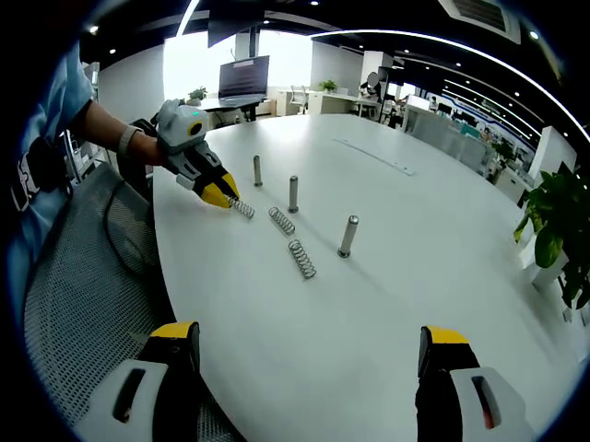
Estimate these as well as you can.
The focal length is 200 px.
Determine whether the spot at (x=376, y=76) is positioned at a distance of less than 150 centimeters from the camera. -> nope
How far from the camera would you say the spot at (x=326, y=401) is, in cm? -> 12.6 centimeters
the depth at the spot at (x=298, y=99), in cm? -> 376.5 centimeters
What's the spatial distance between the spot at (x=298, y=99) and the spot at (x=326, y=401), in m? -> 4.912 meters
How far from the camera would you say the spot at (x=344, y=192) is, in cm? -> 36.1 centimeters
